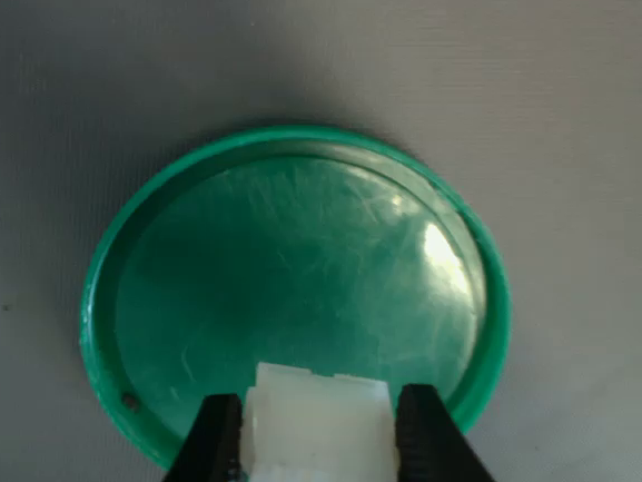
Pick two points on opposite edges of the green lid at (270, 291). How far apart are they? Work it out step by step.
Physical size ~ 8.8 cm
Edge pixels: (81, 313), (502, 265)
Apparent size = sqrt((502 - 81)**2 + (313 - 265)**2) = 424 px
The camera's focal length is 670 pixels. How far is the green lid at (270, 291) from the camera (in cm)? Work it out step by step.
Distance = focal length * physical size / apparent size = 670 * 8.8 / 424 = 13.9 cm
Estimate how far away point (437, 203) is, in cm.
13.8
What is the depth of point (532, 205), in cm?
14.1
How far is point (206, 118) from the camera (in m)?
0.131
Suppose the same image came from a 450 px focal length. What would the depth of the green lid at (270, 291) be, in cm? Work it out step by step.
Distance = focal length * physical size / apparent size = 450 * 8.8 / 424 = 9.3 cm
